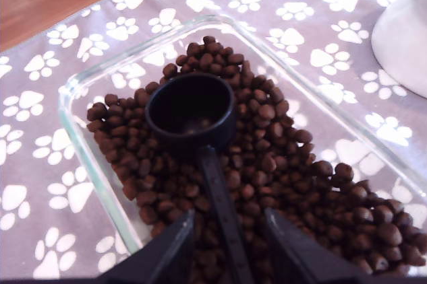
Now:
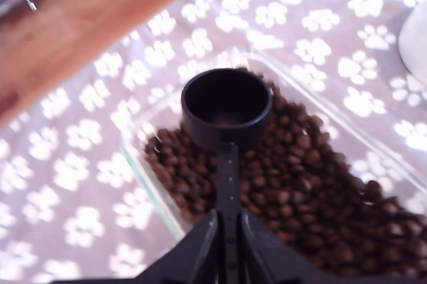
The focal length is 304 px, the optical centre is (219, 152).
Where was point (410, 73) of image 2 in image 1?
[382, 68]
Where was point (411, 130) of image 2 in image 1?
[382, 122]
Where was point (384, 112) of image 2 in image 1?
[355, 102]
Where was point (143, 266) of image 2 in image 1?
[74, 253]
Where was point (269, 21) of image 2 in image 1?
[242, 7]
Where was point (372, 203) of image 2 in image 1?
[340, 189]
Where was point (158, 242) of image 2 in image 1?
[96, 229]
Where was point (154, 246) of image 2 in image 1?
[89, 231]
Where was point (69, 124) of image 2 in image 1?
[7, 94]
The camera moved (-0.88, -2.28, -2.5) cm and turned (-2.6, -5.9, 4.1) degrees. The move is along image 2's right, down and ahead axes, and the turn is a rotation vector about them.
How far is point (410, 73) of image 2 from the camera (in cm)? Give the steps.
Same point in image 1: (382, 68)
Lens distortion: small
Without the rotation = (382, 68) rotated by (2.6, 5.9, -4.1) degrees = (420, 33)
Parallax in y = 33 - 73 = -40 px
Pixels from centre = 33 - 152 = -119 px
Depth = (focal length * move down - pixels from centre * move ahead) / parallax = (304 * (-2.28) - (-119) * (-2.5)) / (-40) = (-693.12 - 297.5) / (-40) = -990.62 / (-40) = 24.8 cm
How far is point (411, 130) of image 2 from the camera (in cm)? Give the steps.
Same point in image 1: (382, 122)
Lens distortion: small
Without the rotation = (382, 122) rotated by (2.6, 5.9, -4.1) degrees = (423, 92)
Parallax in y = 92 - 130 = -38 px
Pixels from centre = 92 - 152 = -60 px
Depth = (focal length * move down - pixels from centre * move ahead) / parallax = (304 * (-2.28) - (-60) * (-2.5)) / (-38) = (-693.12 - 150) / (-38) = -843.12 / (-38) = 22.2 cm
